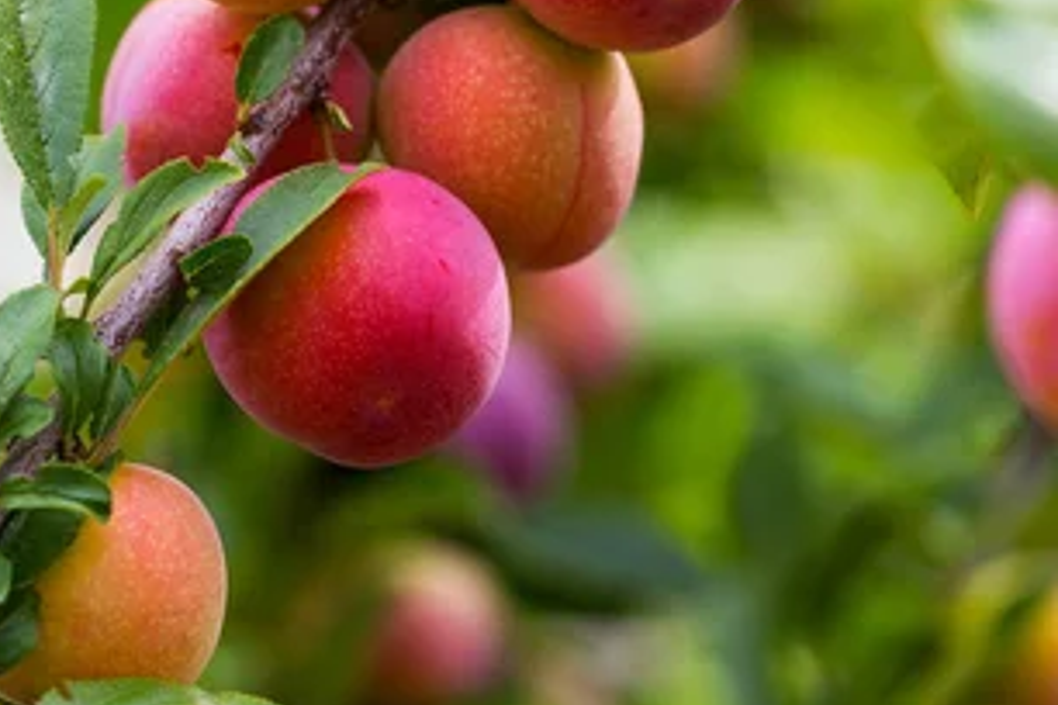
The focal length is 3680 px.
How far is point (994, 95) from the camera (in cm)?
43.7
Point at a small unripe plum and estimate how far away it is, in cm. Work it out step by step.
Position in the image: (371, 326)
Edges: (257, 419), (482, 229)
Size in the image = √((482 − 257)² + (419 − 229)²) = 294 px
Actual size ≈ 3.9 cm
Depth = focal length × actual size / size in the image = 3680 × 3.9 / 294 = 48.8 cm
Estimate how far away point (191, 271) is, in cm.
47.3
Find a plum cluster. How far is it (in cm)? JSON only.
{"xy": [444, 115], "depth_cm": 50.0}
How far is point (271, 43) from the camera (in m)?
0.494
